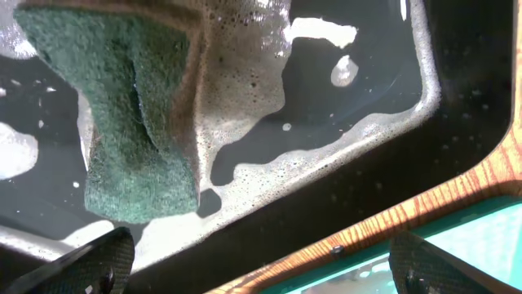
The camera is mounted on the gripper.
Work out how far the green sponge at (134, 114) is from the camera's viewpoint.
94 mm
To get my fingers lined up with the smaller black tray at (359, 155), which way and how far do I move sideways?
right 58 mm
Give the lateral move that would center the gripper on the green sponge at (134, 114).
left 44 mm
In the approach direction, what's the distance between the fingertips and the smaller black tray at (359, 155)?
66 mm
